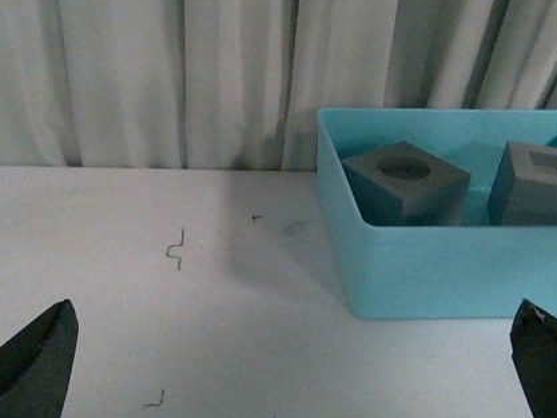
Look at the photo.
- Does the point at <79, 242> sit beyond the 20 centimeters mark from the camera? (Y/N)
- Y
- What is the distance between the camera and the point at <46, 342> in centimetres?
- 8.4 centimeters
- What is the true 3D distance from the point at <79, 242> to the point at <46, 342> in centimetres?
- 48.7 centimeters
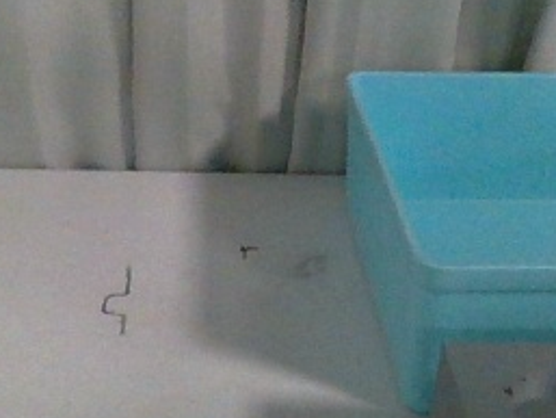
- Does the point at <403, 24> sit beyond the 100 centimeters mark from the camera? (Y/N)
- N
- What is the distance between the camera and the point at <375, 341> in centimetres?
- 52.1 centimeters
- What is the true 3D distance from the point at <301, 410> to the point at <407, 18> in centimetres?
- 28.9 centimeters
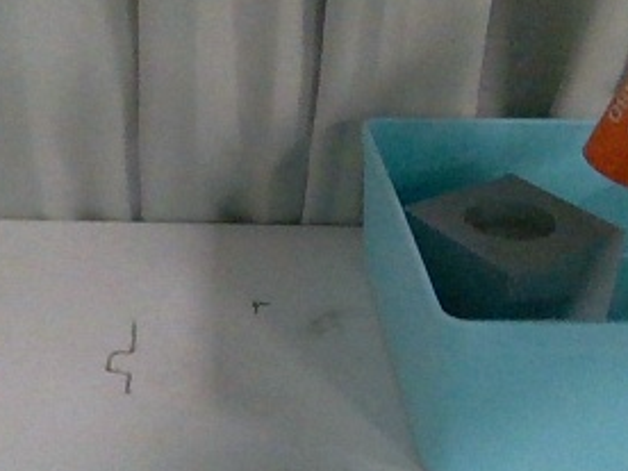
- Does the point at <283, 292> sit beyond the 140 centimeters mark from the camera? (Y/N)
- N
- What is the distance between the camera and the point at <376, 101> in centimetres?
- 62.4 centimeters
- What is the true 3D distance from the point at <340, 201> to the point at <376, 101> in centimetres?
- 8.6 centimeters
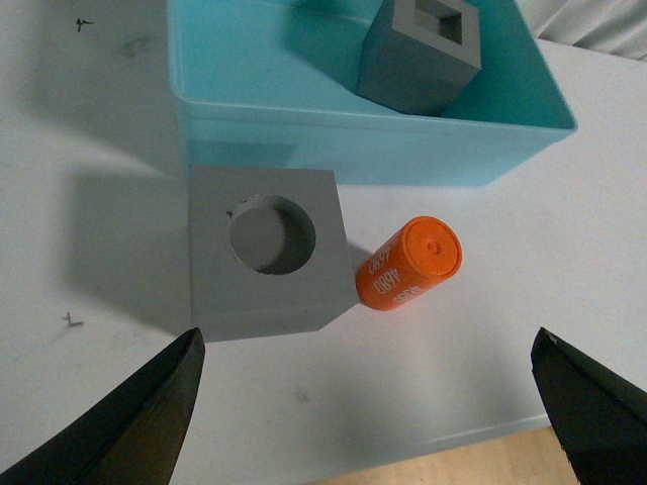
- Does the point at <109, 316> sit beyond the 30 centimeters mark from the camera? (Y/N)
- N
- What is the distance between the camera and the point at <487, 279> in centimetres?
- 37.2 centimeters
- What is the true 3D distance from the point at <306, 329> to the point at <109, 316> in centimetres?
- 13.0 centimeters
